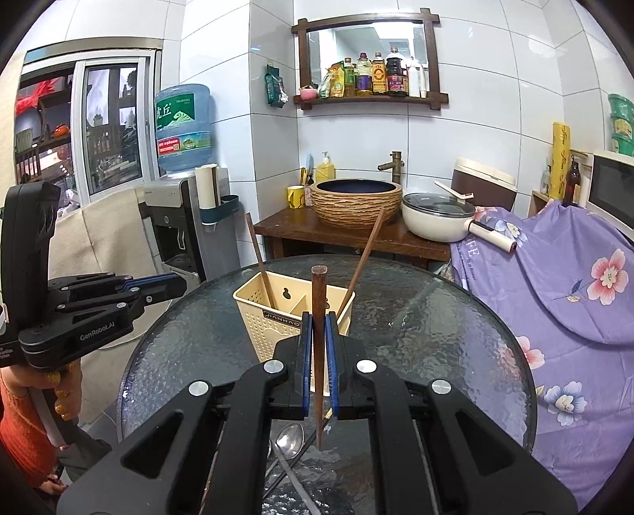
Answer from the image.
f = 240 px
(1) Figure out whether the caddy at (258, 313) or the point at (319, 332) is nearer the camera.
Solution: point at (319, 332)
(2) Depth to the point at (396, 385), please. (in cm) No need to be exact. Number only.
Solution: 6
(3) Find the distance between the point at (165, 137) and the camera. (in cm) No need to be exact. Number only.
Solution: 78
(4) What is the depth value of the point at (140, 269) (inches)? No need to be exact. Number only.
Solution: 39
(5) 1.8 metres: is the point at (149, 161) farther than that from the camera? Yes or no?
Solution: No.
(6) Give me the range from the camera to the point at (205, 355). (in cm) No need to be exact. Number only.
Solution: 39
